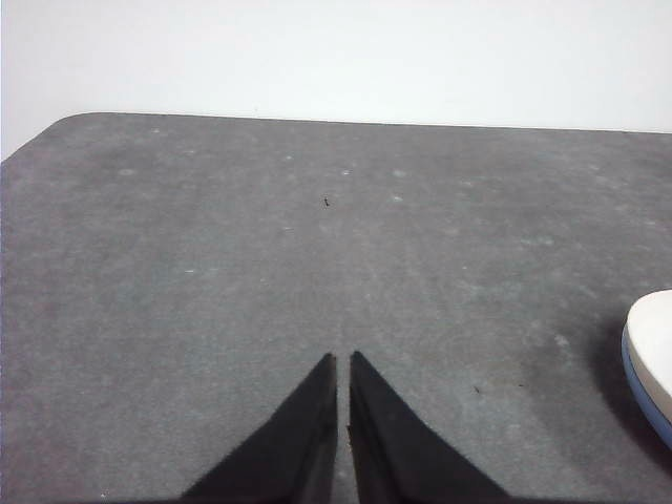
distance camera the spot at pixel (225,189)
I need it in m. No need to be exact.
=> The spot at pixel (225,189) sits 0.49 m from the camera.
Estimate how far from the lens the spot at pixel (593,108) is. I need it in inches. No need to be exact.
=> From the lens, the spot at pixel (593,108) is about 30 in away.
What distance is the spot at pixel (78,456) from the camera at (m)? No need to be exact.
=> From the lens, the spot at pixel (78,456) is about 0.23 m away.
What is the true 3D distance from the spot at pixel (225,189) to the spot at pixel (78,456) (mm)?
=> Between the spot at pixel (225,189) and the spot at pixel (78,456), the distance is 310 mm.
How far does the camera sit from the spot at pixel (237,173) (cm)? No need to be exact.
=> The depth of the spot at pixel (237,173) is 53 cm.
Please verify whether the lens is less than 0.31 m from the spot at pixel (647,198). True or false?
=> False.
